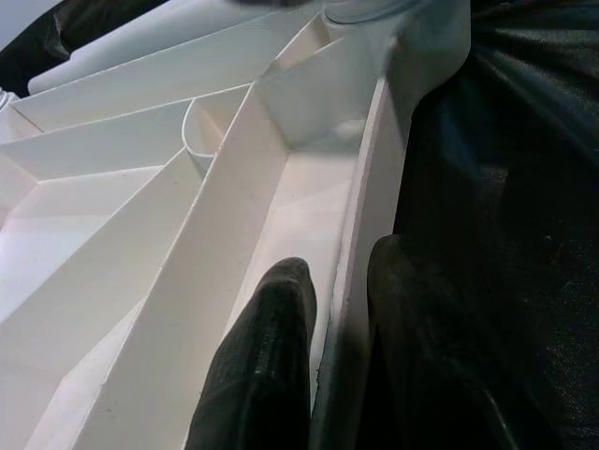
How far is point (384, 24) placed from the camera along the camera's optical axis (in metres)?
0.148

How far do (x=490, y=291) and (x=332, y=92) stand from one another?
0.352 ft

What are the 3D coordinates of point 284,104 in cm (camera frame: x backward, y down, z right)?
(-17.5, -5.6, -0.8)

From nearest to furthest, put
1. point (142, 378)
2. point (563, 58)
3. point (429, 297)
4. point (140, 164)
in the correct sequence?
point (429, 297)
point (142, 378)
point (563, 58)
point (140, 164)

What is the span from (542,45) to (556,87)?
0.028m

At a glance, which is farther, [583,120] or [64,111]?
[64,111]

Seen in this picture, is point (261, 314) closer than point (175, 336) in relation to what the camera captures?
Yes

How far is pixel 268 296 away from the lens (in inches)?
2.94

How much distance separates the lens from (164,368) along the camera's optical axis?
0.357 ft

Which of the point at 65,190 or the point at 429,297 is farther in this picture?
the point at 65,190

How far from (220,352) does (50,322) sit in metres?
0.117

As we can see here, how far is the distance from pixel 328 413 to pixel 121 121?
216 millimetres

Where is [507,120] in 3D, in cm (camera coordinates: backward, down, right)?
(-14.0, -3.9, 7.6)

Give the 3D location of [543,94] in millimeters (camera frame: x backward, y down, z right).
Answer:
(-141, -49, 90)

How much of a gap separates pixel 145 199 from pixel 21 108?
9.40 inches

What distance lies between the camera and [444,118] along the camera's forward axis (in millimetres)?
155

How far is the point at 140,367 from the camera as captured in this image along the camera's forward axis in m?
0.103

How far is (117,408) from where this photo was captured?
9.6cm

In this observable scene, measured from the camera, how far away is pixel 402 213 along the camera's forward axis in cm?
13.4

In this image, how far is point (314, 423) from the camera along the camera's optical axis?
0.246 feet

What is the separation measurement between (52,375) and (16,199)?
0.219m

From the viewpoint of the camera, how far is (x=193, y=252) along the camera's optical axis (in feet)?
0.411

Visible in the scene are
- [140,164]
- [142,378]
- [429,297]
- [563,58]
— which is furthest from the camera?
[140,164]
